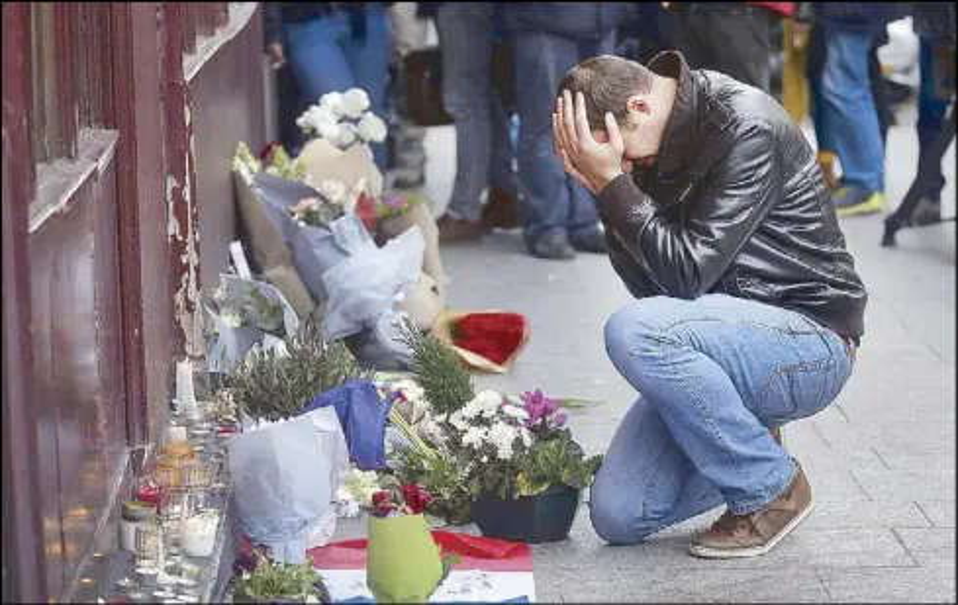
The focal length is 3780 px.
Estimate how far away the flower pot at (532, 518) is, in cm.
931.6
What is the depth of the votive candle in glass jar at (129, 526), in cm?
801.0
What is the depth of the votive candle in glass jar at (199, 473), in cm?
875.5
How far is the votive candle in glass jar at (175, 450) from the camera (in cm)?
920.6
